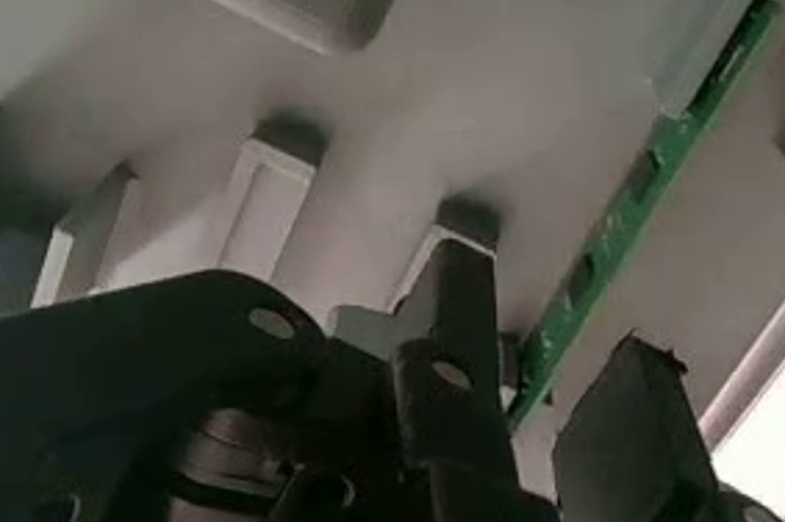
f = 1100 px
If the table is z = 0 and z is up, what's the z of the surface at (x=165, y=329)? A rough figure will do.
approximately 165 millimetres
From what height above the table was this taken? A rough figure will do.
approximately 258 millimetres
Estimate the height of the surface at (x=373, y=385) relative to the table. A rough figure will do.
approximately 155 millimetres
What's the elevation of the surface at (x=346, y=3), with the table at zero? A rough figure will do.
approximately 138 millimetres
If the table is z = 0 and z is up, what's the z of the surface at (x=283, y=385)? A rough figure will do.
approximately 164 millimetres
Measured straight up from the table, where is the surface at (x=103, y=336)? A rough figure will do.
approximately 170 millimetres
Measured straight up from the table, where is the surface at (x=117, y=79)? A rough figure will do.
approximately 0 millimetres
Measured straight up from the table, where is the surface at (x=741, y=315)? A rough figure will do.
approximately 0 millimetres
